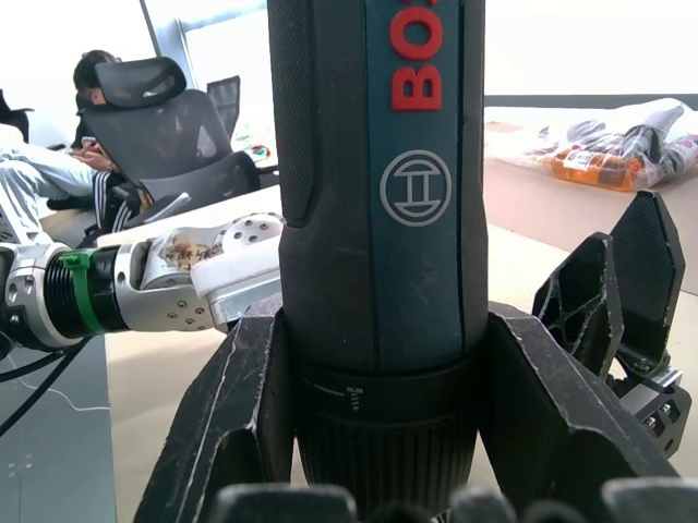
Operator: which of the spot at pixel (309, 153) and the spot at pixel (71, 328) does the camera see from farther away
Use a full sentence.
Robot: Checking the spot at pixel (309, 153) against the spot at pixel (71, 328), the farther from the camera turns out to be the spot at pixel (71, 328).
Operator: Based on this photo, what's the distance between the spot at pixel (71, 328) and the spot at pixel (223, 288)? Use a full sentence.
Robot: The estimated distance from the spot at pixel (223, 288) to the spot at pixel (71, 328) is 146 millimeters.
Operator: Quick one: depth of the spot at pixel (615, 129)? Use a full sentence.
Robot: In camera coordinates, the spot at pixel (615, 129) has a depth of 521 millimeters.
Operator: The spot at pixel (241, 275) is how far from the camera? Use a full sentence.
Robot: The spot at pixel (241, 275) appears at a camera distance of 179 millimeters.
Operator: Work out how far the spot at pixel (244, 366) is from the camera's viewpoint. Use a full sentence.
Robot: The spot at pixel (244, 366) appears at a camera distance of 65 millimeters.
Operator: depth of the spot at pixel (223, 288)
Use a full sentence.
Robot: The camera is separated from the spot at pixel (223, 288) by 179 millimeters.
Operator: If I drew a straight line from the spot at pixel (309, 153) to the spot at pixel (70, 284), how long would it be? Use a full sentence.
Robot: As the crow flies, the spot at pixel (309, 153) to the spot at pixel (70, 284) is 248 millimeters.
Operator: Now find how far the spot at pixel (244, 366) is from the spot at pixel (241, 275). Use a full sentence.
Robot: The spot at pixel (241, 275) and the spot at pixel (244, 366) sit about 118 millimeters from each other.
